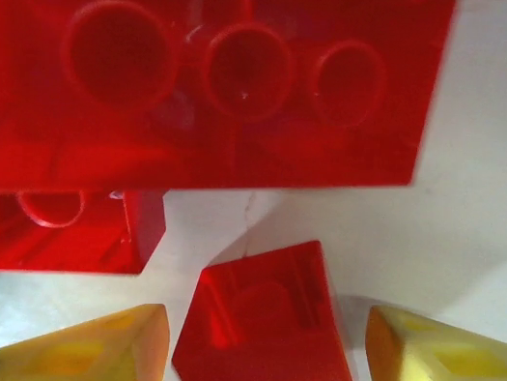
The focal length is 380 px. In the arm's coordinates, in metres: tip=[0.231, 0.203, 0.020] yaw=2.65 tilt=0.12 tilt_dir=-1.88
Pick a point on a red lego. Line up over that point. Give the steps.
Red lego: pixel (260, 354)
Spot straight below the gripper: (269, 323)
Offset right in the picture ≈ -0.001 m
Offset up in the picture ≈ 0.011 m, ignoring height (the point only appears below the landing spot because of the viewpoint)
Picture right, in the arm's axes = (cos(yaw), sin(yaw)) = (cos(2.65), sin(2.65)) = (-0.882, 0.472)
Picture up, in the arm's axes = (-sin(yaw), cos(yaw)) = (-0.472, -0.882)
Move = offset right · picture right + offset up · picture up = -0.001 · (-0.882, 0.472) + 0.011 · (-0.472, -0.882) = (-0.004, -0.010) m
Goal = tip + move = (0.231, 0.203) + (-0.004, -0.010) = (0.227, 0.193) m
Length of the move = √((-0.004)² + (-0.010)²) = 0.011 m
Lined up to begin with (within 0.02 m)? 0.011 < 0.02, so yes
